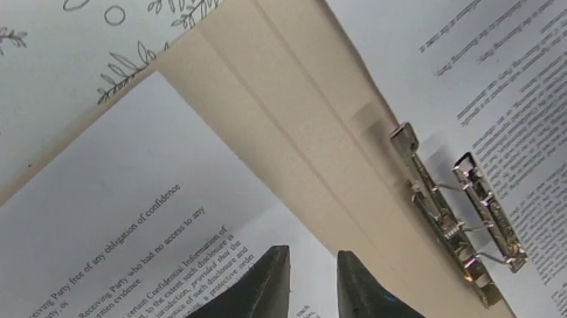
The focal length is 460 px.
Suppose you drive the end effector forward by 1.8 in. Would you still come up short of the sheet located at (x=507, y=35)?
Yes.
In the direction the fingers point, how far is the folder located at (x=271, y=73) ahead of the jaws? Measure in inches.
That'd be 2.5 in.
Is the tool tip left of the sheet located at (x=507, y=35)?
Yes.
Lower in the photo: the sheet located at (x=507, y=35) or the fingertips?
The fingertips are lower in the photo.
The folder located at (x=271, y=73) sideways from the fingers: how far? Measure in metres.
Should be 0.015 m left.
